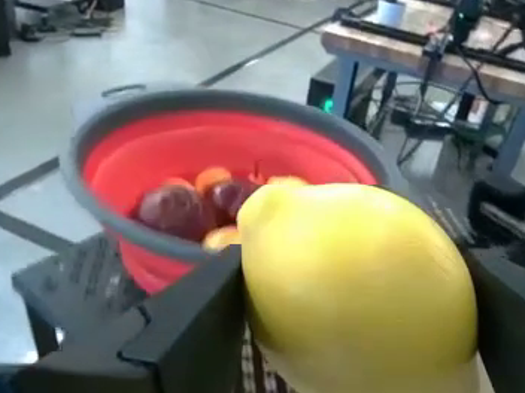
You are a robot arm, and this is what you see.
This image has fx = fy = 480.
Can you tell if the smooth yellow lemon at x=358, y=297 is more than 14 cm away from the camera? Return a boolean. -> false
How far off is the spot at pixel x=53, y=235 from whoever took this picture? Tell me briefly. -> I'd say 186.7 cm.
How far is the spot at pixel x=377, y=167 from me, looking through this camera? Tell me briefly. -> Roughly 32.1 cm from the viewpoint.
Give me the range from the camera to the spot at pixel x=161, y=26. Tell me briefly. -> 417.4 cm, roughly.
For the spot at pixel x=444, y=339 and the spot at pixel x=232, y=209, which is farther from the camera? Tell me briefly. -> I'd go with the spot at pixel x=232, y=209.
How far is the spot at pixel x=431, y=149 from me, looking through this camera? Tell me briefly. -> The spot at pixel x=431, y=149 sits about 248.9 cm away.
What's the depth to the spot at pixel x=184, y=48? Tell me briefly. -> I'd say 375.2 cm.
